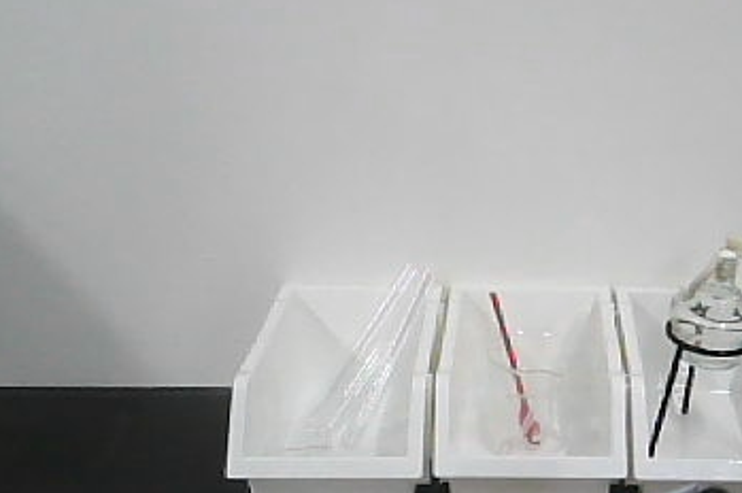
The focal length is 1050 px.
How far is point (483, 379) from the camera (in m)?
1.033
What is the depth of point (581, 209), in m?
0.981
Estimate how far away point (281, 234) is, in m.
0.984
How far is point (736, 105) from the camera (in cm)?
93.5
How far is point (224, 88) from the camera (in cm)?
93.5
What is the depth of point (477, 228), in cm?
98.6
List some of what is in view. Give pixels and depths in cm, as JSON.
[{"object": "clear glass tubes", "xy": [377, 364], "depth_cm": 100.3}, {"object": "small beaker in bin", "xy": [507, 432], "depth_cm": 96.9}, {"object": "red striped stirring rod", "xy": [532, 428], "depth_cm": 96.0}, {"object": "round glass flask", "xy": [711, 315], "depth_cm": 89.8}]
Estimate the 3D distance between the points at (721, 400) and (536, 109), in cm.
33.7
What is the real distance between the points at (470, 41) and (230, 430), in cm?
39.0
